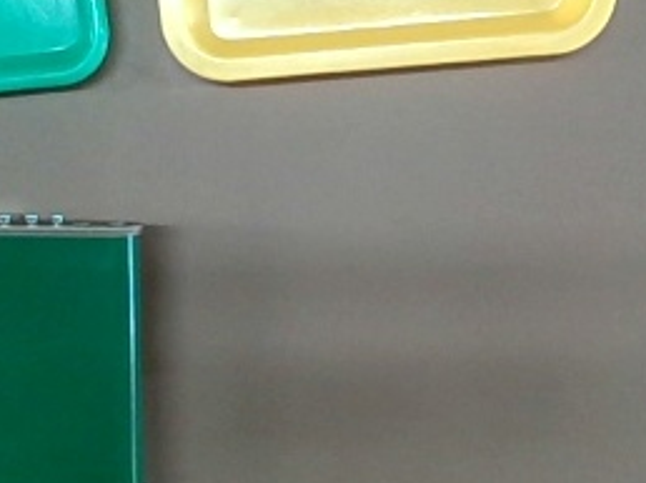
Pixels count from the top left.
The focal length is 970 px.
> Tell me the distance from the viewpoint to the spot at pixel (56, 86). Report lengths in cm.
58cm.
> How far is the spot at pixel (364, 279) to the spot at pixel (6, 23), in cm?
27cm.
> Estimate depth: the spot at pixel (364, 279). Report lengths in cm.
61cm.
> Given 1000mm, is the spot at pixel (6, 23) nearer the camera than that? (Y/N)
Y.
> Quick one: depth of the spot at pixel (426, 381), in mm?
616mm.
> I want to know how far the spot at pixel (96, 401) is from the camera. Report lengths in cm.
55cm.
